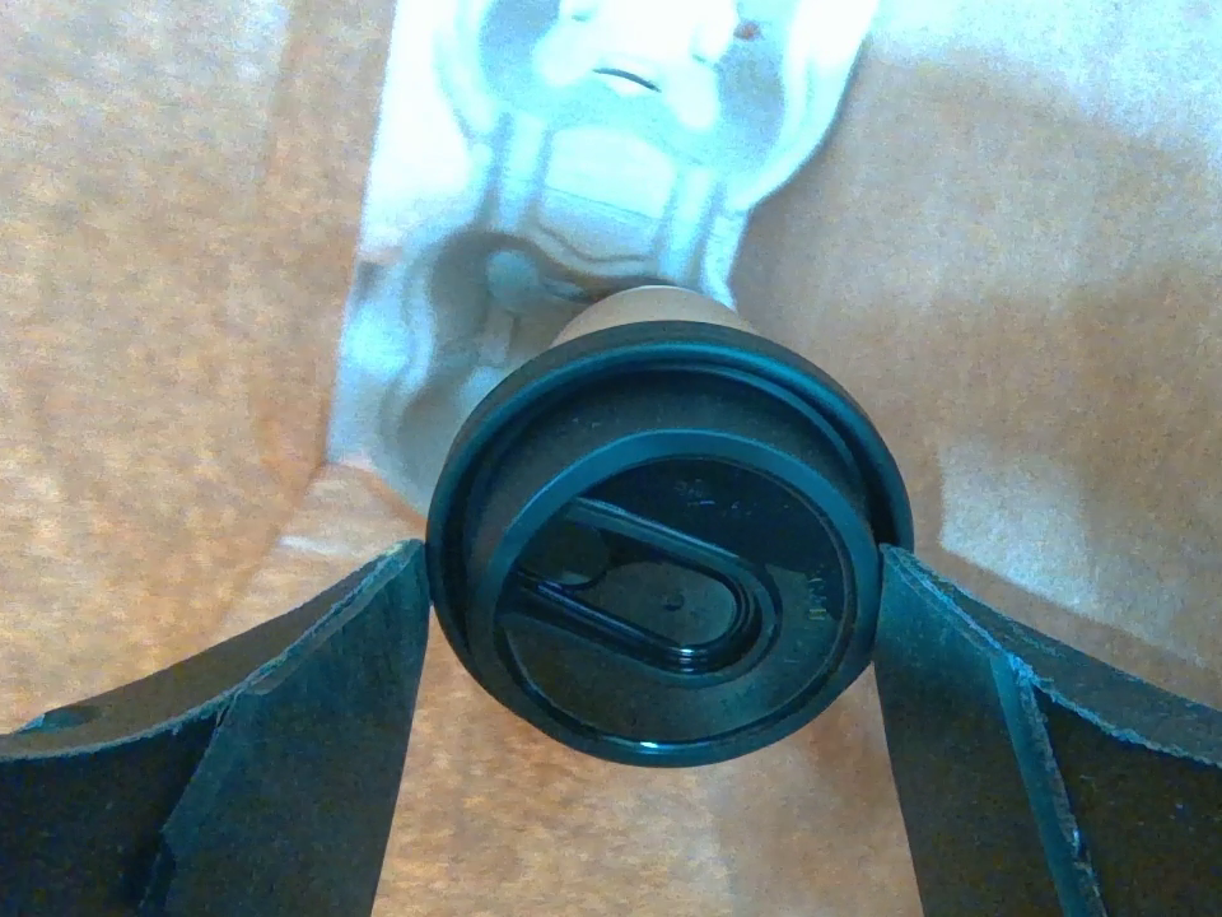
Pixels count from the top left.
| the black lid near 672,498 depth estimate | 13.2 cm |
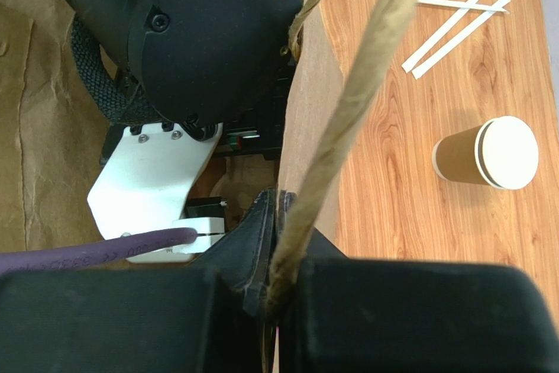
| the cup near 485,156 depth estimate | 44.7 cm |
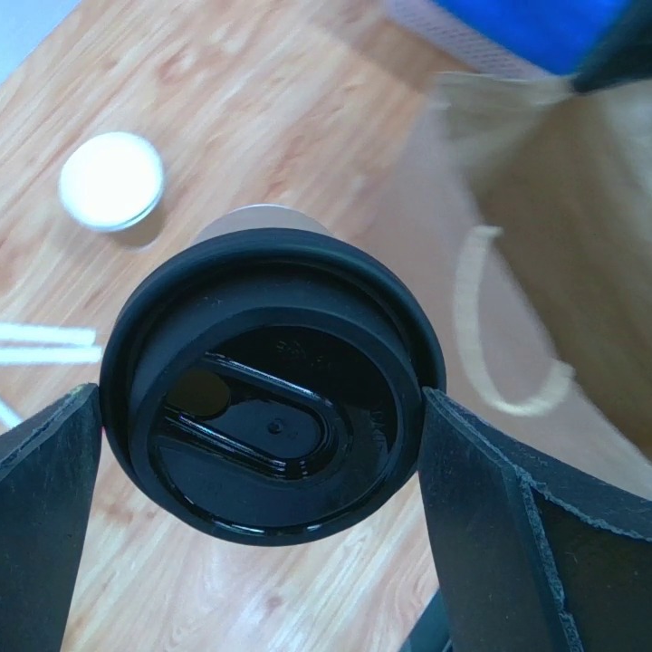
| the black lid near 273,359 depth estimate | 13.3 cm |
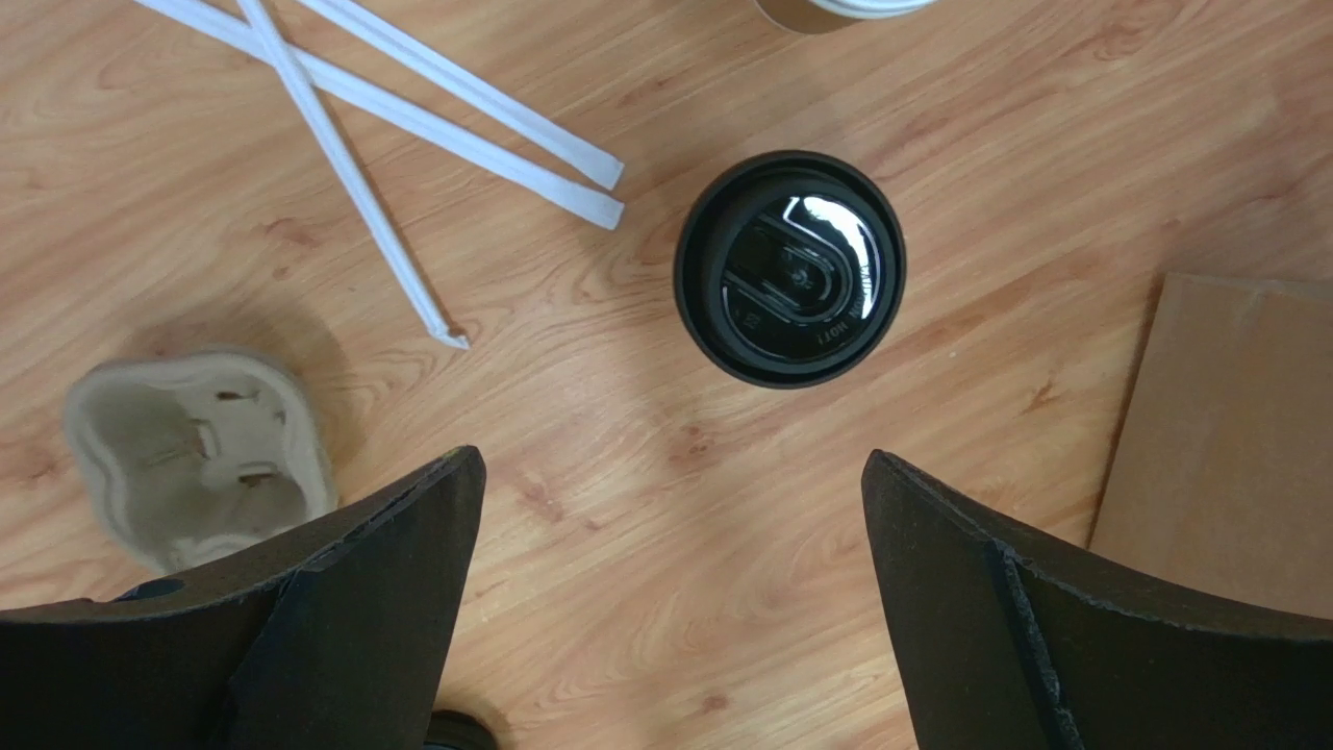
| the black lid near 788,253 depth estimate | 24.2 cm |
